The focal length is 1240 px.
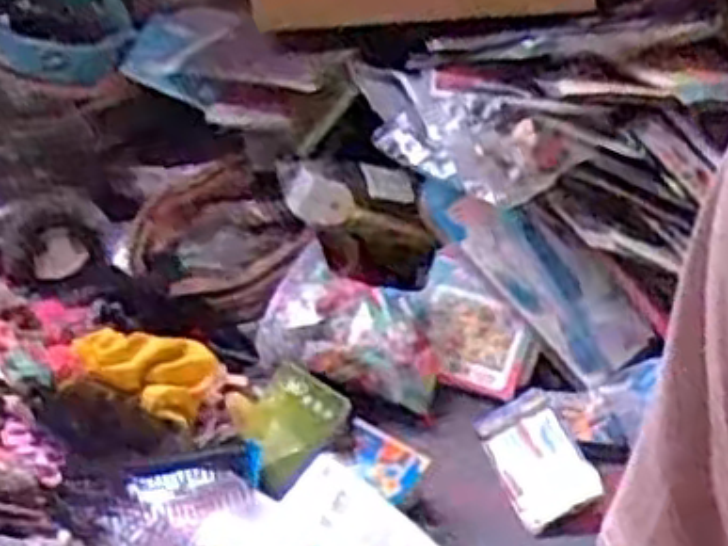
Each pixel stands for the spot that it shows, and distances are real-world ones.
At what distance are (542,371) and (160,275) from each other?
297 mm

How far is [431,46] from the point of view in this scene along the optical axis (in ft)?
3.229

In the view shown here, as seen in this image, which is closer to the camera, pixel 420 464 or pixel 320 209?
pixel 420 464

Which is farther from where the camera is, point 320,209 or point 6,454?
point 320,209

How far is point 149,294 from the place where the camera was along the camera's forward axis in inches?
36.06

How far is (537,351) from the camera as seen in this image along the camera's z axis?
936 mm

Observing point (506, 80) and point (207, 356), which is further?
point (506, 80)

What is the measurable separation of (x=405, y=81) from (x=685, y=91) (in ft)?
0.700

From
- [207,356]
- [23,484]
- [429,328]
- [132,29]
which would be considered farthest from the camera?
[132,29]

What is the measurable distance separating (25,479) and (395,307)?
0.305m

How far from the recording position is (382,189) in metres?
1.003

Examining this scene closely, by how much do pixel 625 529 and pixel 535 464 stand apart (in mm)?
292

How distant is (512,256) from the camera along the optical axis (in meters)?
0.951

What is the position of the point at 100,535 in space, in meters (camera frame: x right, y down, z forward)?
(-0.160, 0.159, 0.739)

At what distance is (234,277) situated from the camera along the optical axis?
94.0 cm

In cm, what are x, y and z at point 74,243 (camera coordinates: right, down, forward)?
(-24.3, -2.5, 103.2)

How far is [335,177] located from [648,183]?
242 millimetres

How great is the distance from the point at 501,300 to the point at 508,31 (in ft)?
0.693

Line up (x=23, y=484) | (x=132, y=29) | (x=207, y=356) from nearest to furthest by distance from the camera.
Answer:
1. (x=23, y=484)
2. (x=207, y=356)
3. (x=132, y=29)

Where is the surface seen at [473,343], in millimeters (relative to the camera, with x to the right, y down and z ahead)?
(82, 53, 934)

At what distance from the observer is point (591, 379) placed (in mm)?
917

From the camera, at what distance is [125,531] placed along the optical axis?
0.734 meters

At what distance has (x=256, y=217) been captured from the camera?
105.0 centimetres
